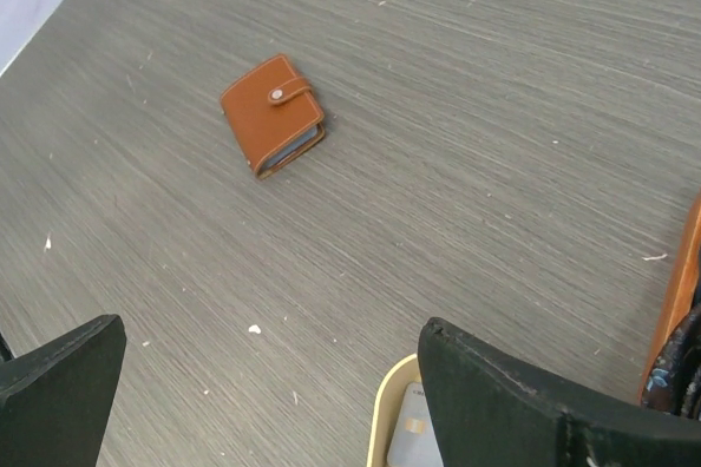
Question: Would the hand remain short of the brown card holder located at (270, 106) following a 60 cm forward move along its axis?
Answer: No.

